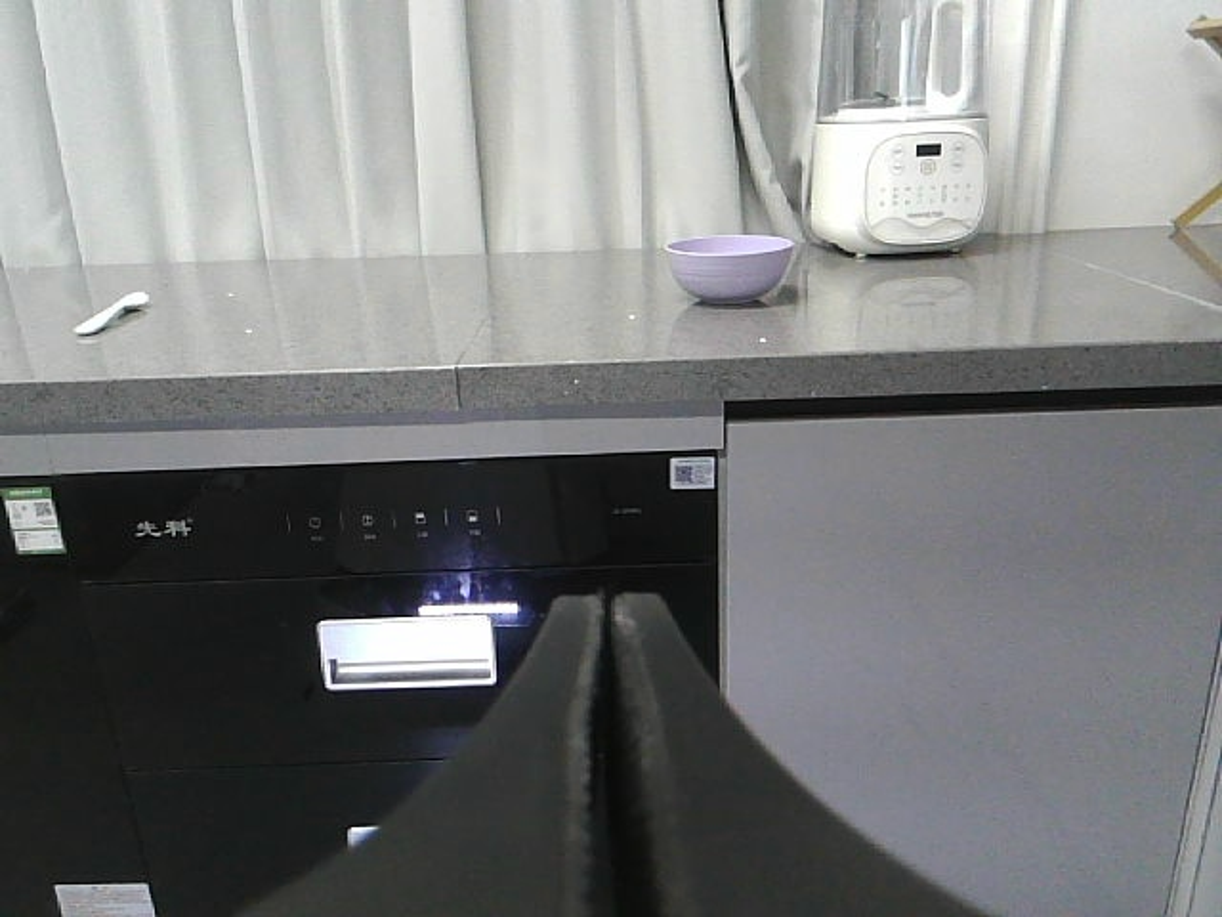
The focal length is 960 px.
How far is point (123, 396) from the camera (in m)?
0.814
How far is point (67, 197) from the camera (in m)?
1.408
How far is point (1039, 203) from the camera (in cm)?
137.5
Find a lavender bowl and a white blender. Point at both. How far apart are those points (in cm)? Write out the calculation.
Lavender bowl: pixel (718, 268), depth ≈ 95.1 cm
White blender: pixel (902, 132), depth ≈ 115.7 cm
Difference across the image ≈ 31.2 cm
Depth difference = 115.7 - 95.1 = 20.6 cm
Total distance = √(difference across the image² + depth difference²) = √(31.2² + 20.6²) = 37.4 cm
